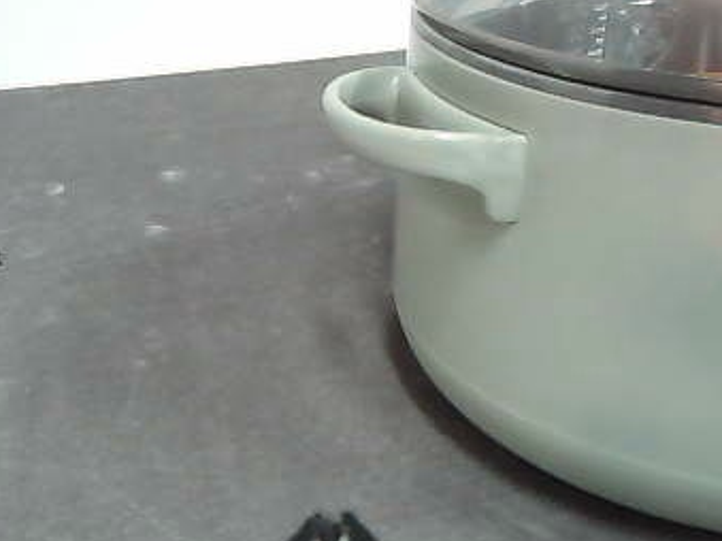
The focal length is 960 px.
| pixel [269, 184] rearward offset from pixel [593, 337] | 0.287 metres. |
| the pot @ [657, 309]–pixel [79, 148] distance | 0.443 metres. |
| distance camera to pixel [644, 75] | 0.233 metres. |
